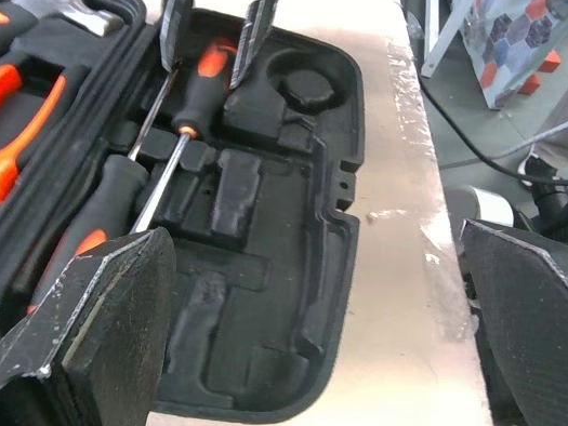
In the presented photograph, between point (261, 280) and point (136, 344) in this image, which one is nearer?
point (136, 344)

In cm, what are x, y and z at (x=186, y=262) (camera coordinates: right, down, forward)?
(-4.5, 2.3, 19.7)

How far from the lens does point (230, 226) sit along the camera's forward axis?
0.204m

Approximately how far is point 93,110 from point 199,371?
0.466 feet

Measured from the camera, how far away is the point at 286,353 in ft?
0.599

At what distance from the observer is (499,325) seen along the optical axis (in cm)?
8.6

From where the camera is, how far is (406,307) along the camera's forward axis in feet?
0.727

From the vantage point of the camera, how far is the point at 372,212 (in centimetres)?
25.1

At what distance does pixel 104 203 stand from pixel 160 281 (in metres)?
0.116

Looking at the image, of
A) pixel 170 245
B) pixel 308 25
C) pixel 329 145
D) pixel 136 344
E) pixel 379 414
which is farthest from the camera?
pixel 308 25

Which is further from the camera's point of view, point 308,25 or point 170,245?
point 308,25

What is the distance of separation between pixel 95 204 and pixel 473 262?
0.155 metres

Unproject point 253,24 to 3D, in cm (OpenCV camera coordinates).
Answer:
(-1.7, -10.7, 24.2)

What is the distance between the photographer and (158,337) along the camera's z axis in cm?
8.6

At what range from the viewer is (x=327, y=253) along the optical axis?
201mm

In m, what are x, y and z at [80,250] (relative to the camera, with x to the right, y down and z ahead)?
(-0.084, 0.015, 0.174)

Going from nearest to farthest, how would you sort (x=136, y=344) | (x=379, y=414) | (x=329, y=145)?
(x=136, y=344) → (x=379, y=414) → (x=329, y=145)

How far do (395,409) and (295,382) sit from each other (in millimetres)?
55

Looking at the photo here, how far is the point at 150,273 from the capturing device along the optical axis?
0.266ft

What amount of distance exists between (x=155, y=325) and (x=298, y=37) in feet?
0.796

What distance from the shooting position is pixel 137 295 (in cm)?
7.3

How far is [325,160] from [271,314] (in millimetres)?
89

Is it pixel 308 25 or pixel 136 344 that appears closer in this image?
pixel 136 344
